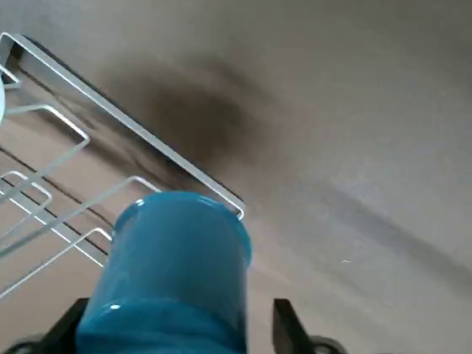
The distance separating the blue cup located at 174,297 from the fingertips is 2.1 inches.
